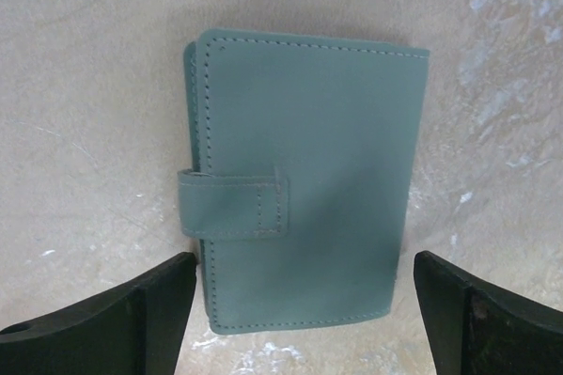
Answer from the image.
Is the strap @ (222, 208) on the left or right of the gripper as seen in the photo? left
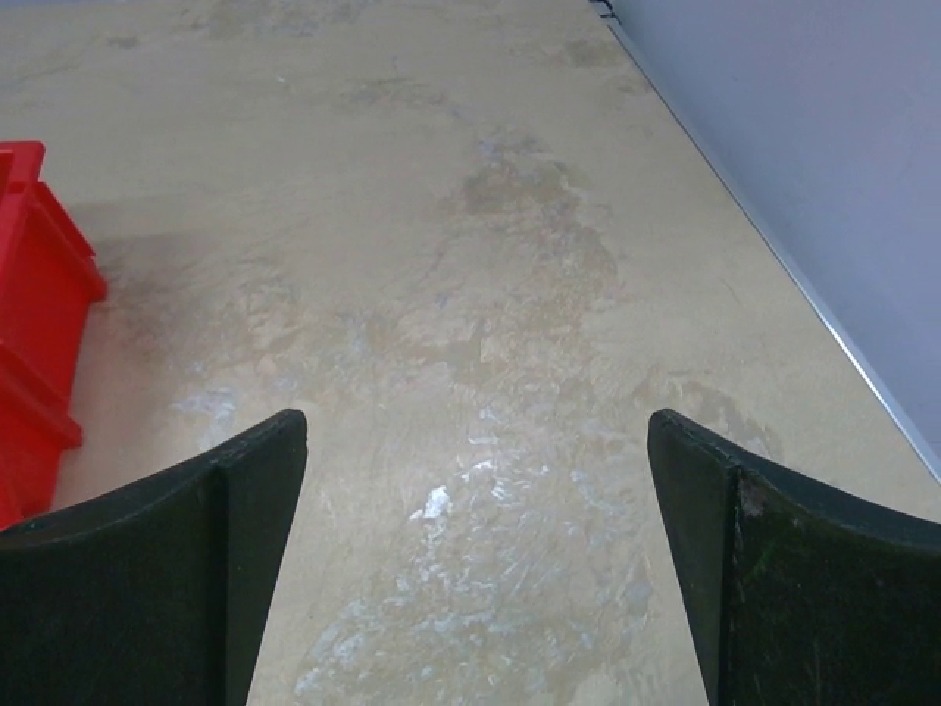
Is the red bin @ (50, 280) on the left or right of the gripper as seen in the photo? left
